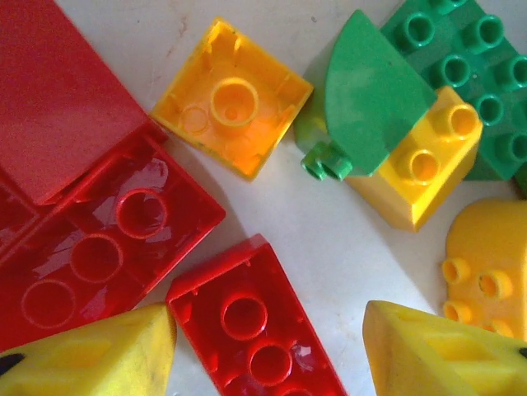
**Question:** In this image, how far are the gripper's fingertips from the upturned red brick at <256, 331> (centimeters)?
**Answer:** Around 0.6 centimeters

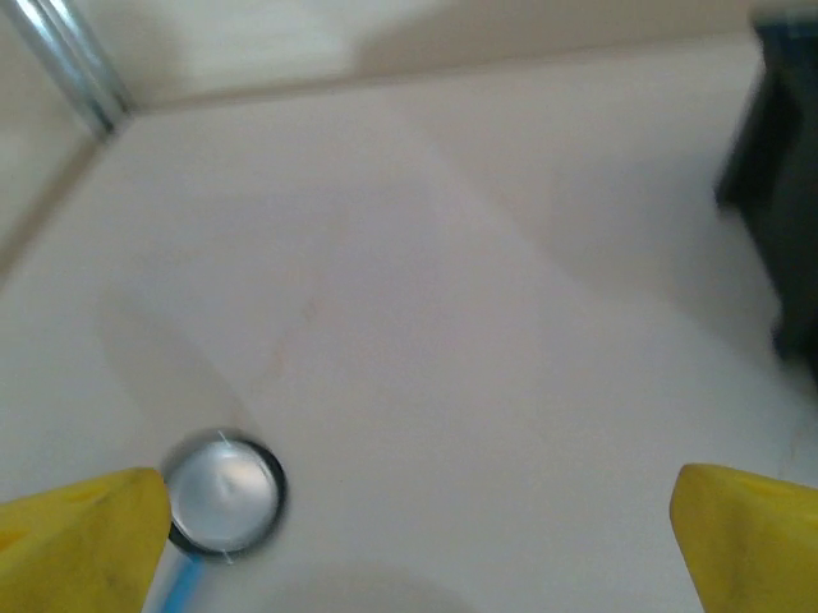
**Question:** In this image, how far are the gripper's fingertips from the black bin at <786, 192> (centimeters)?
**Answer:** Around 19.9 centimeters

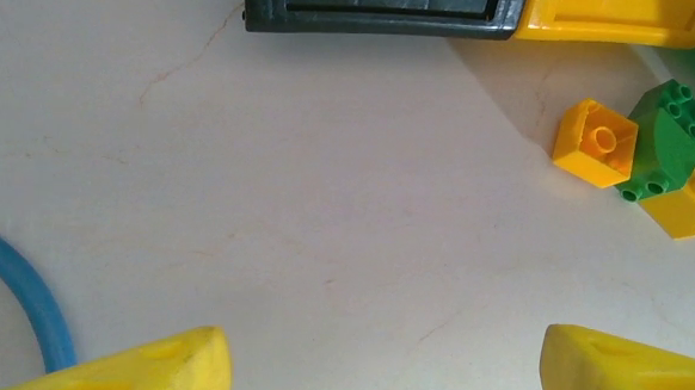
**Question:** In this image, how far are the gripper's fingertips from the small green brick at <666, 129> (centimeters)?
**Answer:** Around 20.1 centimeters

